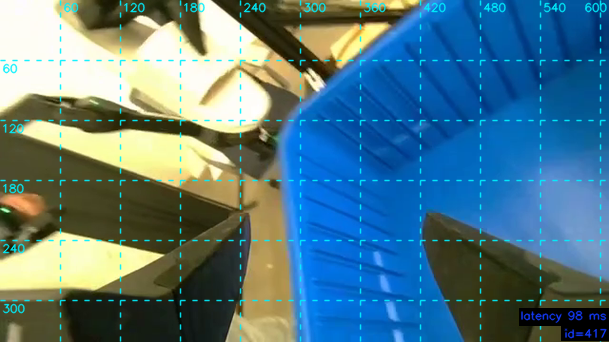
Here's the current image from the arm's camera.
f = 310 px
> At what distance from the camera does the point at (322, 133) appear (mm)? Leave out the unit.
411
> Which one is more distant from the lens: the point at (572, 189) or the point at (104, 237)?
point at (104, 237)
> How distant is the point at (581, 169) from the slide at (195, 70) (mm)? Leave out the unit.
421
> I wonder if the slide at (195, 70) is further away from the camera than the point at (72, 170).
no
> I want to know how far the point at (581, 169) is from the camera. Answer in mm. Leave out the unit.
333
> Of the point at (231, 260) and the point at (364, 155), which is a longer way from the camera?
point at (364, 155)
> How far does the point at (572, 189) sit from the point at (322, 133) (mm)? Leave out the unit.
290
